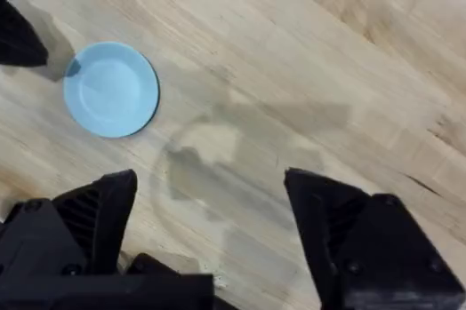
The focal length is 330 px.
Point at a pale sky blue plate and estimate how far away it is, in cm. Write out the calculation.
Position in the image: (110, 79)
Edge pixels: (64, 90), (158, 90)
Size in pixels = 158 − 64 = 94 px
Actual size ≈ 11.5 cm
Distance = focal length × actual size ÷ size in pixels = 330 × 11.5 ÷ 94 = 40.4 cm
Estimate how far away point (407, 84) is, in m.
0.395
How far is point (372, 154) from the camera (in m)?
0.409
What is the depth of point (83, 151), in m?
0.413
